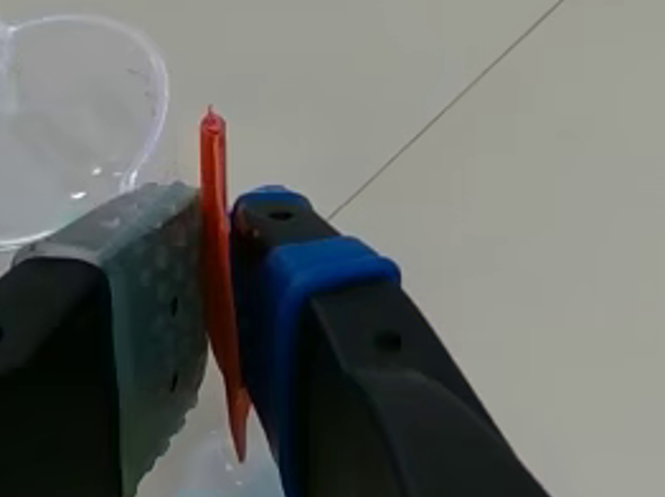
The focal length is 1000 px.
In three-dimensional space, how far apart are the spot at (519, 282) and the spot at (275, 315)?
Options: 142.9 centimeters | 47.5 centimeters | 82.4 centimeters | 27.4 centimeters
27.4 centimeters
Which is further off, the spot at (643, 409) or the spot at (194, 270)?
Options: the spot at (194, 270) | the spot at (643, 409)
the spot at (643, 409)
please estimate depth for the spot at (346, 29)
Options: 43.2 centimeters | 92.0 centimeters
43.2 centimeters
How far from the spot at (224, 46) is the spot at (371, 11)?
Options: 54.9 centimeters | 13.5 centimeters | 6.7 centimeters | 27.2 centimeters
6.7 centimeters
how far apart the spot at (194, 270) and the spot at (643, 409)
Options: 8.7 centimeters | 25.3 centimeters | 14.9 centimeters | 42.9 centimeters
25.3 centimeters
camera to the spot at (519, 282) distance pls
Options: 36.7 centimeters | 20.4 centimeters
36.7 centimeters
